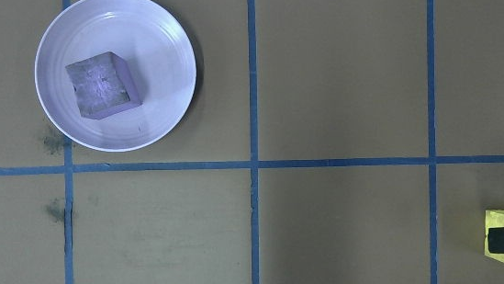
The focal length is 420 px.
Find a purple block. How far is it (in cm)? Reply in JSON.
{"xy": [106, 91], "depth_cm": 49.2}
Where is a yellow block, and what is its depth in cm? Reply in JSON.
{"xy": [497, 218], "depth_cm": 54.9}
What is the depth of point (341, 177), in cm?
56.6
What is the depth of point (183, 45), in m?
0.545
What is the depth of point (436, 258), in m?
0.570
